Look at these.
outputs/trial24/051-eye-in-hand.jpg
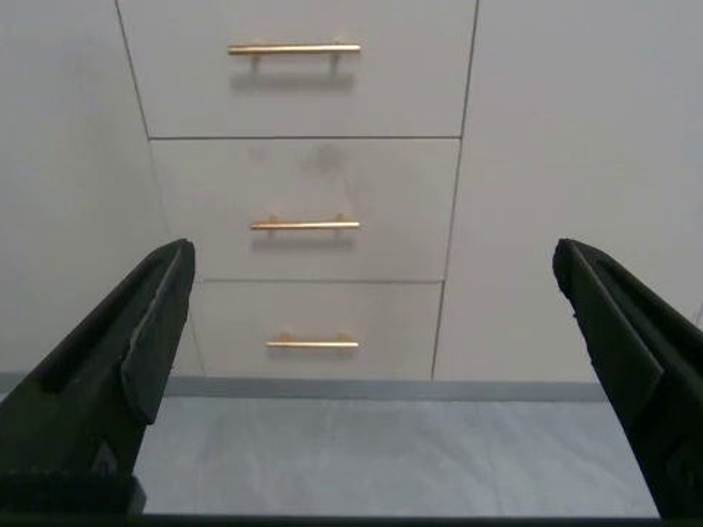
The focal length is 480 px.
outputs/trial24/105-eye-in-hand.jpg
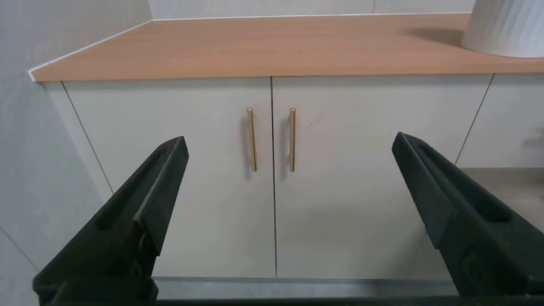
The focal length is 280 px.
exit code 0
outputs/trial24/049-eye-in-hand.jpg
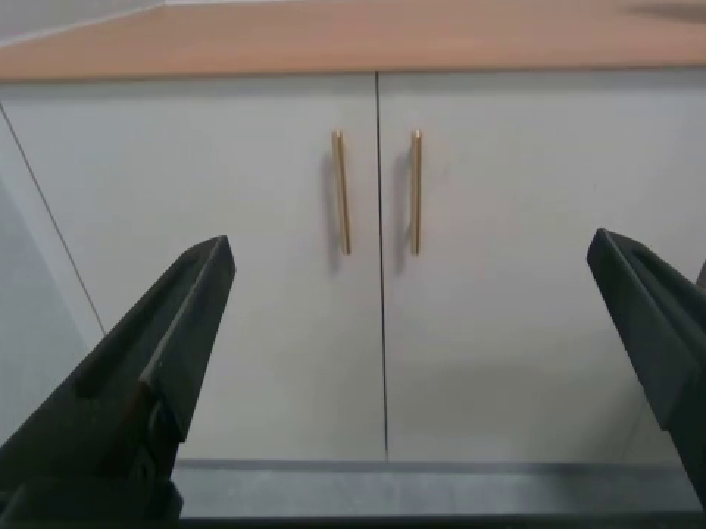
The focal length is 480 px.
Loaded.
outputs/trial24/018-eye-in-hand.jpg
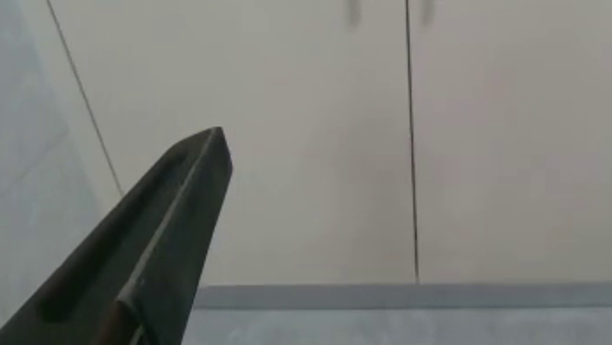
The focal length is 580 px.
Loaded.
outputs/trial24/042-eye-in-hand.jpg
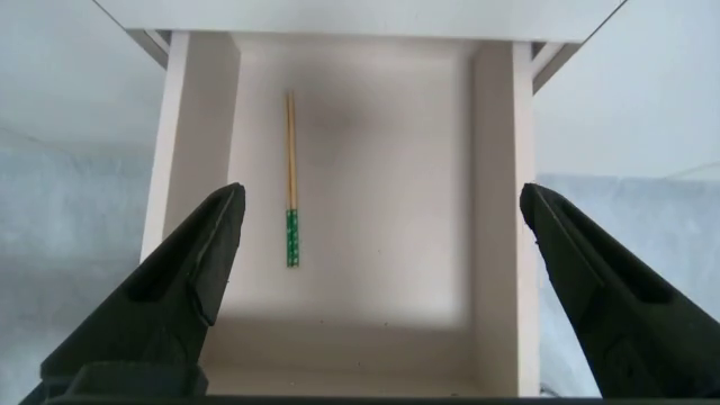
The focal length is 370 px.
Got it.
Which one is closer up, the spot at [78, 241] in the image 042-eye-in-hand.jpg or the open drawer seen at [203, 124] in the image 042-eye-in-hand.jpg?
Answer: The open drawer seen at [203, 124] in the image 042-eye-in-hand.jpg
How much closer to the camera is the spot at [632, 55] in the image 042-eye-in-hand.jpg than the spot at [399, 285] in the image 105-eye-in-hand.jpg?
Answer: 60.2 centimeters
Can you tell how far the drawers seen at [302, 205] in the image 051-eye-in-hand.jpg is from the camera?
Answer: 64.9 centimeters
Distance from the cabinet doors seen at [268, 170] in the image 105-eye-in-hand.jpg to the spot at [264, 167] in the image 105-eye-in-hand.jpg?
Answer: 1.2 centimeters
